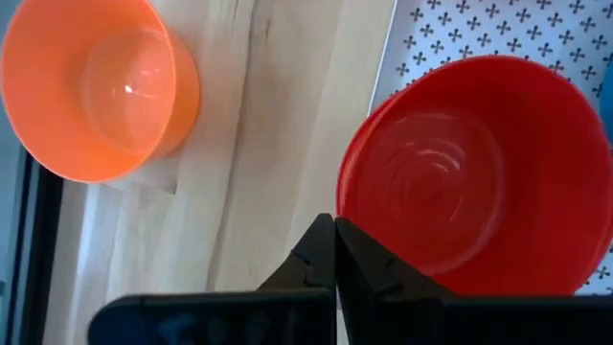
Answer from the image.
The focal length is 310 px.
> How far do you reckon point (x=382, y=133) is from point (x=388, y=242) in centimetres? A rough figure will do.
roughly 6 cm
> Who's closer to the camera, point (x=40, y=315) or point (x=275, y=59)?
point (x=275, y=59)
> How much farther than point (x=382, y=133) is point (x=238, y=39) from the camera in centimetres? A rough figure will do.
roughly 4 cm
